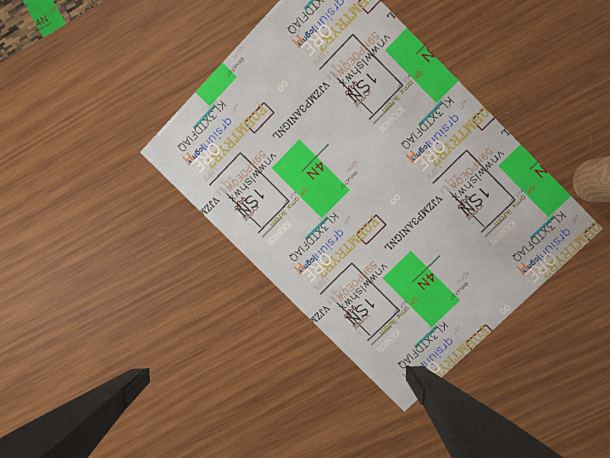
**Question:** How far is the surface at x=590, y=354 from me, looking through this camera, in millimetres?
**Answer:** Estimated at 234 millimeters.

**Question:** Find the distance between the surface at x=35, y=67 and the camera. (Unit: millimetres)
**Answer:** Maybe 233 millimeters.

**Question:** how far is the surface at x=590, y=354 from the surface at x=585, y=441 in real life
(Unit: millimetres)
**Answer:** About 72 millimeters apart.

**Question:** Depth reading at the surface at x=513, y=24, in millimetres?
**Answer:** Approximately 221 millimeters.

**Question:** Find the depth of the surface at x=259, y=290. (Unit: millimetres)
**Answer:** The camera is 239 millimeters from the surface at x=259, y=290.

**Question:** What's the range from the camera to the surface at x=585, y=441, in millimetres?
**Answer:** Close to 239 millimeters.

